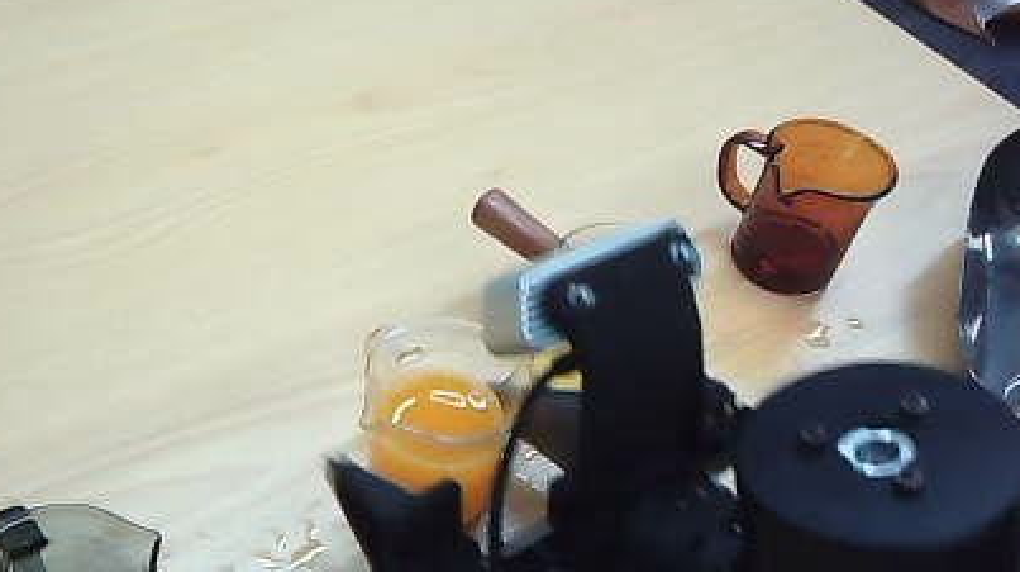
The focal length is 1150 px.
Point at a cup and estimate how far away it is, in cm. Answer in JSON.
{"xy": [823, 173], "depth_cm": 52.9}
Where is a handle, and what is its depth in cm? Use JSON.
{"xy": [499, 213], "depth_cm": 49.8}
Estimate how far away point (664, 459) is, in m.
0.346
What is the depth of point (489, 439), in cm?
41.5
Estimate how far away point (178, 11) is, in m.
0.650
